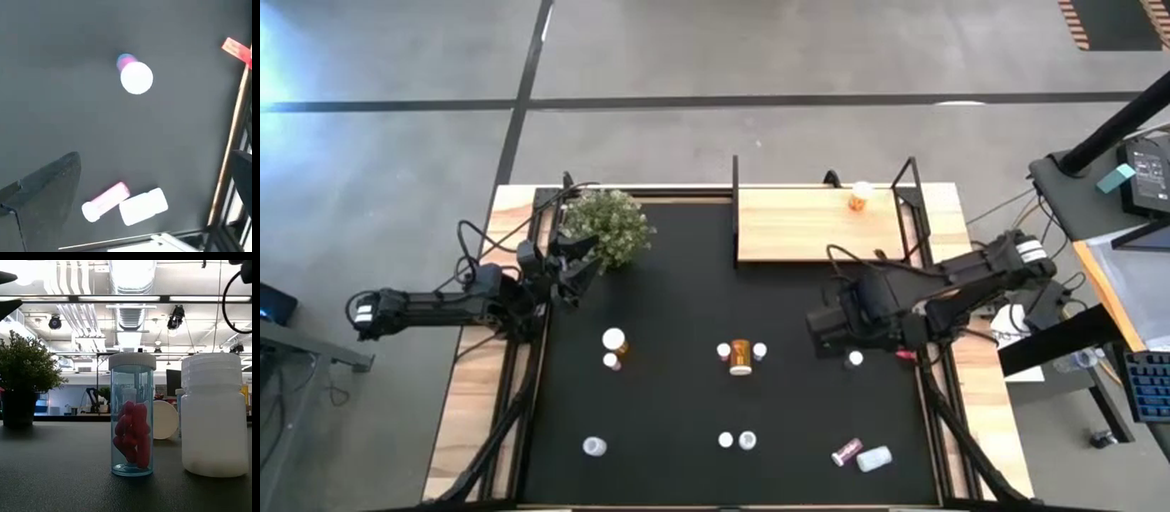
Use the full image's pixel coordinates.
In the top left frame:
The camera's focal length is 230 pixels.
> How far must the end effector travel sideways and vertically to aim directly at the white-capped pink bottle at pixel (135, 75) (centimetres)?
Go 1.4 centimeters left and 2.7 centimeters up.
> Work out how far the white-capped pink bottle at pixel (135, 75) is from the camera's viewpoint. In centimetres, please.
Looks like 19.0 centimeters.
